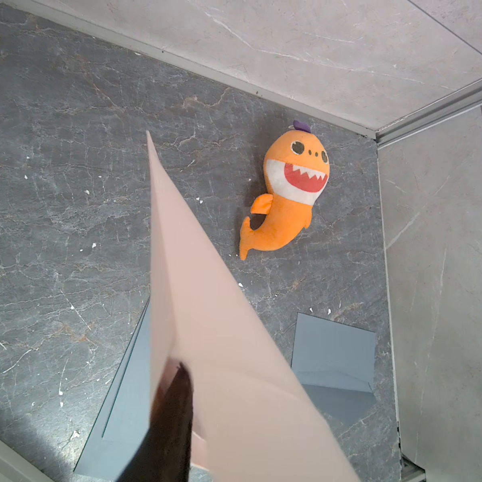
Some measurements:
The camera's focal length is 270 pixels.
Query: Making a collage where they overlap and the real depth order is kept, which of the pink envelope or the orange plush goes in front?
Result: the pink envelope
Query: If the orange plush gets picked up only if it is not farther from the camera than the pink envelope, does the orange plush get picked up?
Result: no
